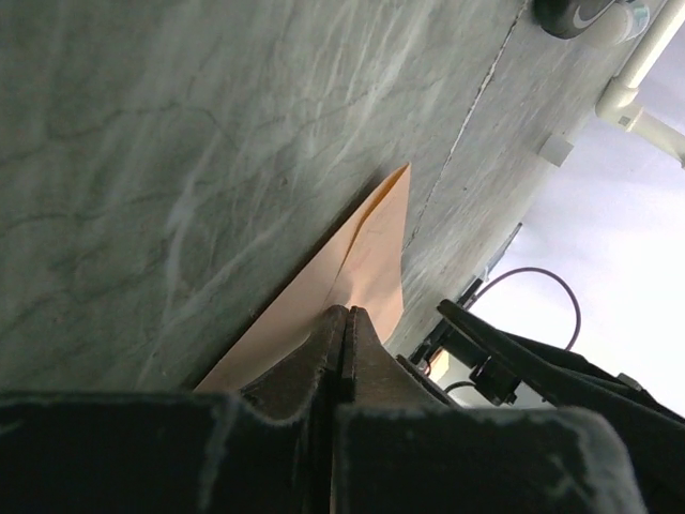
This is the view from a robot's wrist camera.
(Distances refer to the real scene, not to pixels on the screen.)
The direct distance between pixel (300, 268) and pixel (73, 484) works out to 79 millimeters.
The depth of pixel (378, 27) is 73 millimeters.
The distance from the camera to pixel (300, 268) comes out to 108 millimeters.
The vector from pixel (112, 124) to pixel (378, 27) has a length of 45 millimeters.
